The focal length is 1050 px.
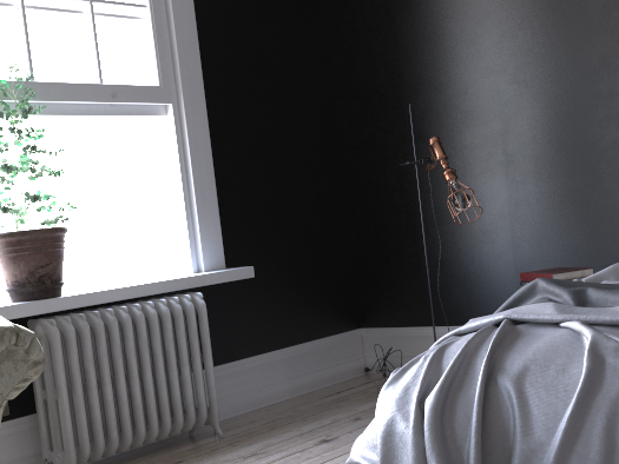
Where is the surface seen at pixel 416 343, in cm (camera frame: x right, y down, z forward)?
(74, 77, 717)

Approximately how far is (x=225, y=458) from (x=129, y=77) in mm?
2189

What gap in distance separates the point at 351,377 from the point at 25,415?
2.57 m

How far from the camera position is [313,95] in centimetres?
729

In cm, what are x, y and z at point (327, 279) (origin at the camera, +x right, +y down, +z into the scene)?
(13, 33, 726)

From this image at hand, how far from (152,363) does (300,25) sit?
8.87 ft

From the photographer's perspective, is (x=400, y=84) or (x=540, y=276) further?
(x=400, y=84)

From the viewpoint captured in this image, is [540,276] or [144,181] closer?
[540,276]

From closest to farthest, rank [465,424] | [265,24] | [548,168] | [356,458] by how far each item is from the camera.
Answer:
[465,424]
[356,458]
[548,168]
[265,24]

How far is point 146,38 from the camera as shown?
610 cm

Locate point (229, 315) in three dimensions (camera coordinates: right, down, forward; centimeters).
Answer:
(-49, 52, 653)

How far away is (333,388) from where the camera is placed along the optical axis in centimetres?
703

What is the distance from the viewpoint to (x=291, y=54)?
7162 millimetres

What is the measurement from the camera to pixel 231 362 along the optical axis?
652 centimetres

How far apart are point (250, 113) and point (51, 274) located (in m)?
2.05

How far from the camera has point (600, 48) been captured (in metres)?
6.13

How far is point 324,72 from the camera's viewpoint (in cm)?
741

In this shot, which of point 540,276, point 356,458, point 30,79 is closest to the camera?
point 356,458

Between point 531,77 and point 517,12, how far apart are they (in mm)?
415

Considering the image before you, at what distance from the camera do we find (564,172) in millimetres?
6353

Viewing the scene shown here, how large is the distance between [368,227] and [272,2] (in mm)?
1657

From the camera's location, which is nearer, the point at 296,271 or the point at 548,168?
the point at 548,168

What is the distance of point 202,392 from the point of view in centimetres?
579
